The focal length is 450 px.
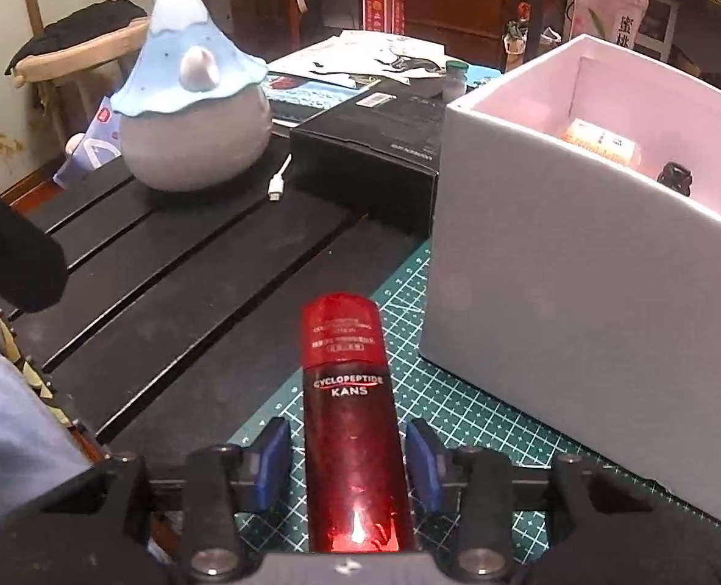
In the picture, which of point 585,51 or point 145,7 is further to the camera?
point 145,7

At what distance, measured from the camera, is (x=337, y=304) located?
158mm

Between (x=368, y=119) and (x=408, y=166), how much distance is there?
63 millimetres

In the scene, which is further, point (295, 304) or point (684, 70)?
point (684, 70)

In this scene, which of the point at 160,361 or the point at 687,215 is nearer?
the point at 687,215

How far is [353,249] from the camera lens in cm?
24.9

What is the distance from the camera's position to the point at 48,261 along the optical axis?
8.7 cm

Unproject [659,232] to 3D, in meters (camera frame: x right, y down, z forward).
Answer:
(0.077, -0.017, 0.099)

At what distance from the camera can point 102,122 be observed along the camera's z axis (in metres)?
0.694

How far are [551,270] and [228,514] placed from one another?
0.110m

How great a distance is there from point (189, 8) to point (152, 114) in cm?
7.3

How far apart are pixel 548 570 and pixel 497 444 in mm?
121

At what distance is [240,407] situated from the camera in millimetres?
180

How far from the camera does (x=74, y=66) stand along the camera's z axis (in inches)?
32.96

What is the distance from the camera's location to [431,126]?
266mm

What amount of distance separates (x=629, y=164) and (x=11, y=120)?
171.6 centimetres

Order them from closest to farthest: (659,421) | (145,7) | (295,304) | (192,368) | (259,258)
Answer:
(659,421) → (192,368) → (295,304) → (259,258) → (145,7)

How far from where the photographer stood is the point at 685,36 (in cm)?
123.5

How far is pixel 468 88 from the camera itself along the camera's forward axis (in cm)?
43.2

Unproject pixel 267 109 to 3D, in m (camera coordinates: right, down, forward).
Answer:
(-0.062, -0.125, 0.287)

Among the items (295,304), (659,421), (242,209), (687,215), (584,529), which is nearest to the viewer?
(584,529)

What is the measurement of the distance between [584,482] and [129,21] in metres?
1.475

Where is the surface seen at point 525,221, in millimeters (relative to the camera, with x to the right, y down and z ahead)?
(48, -21, 125)
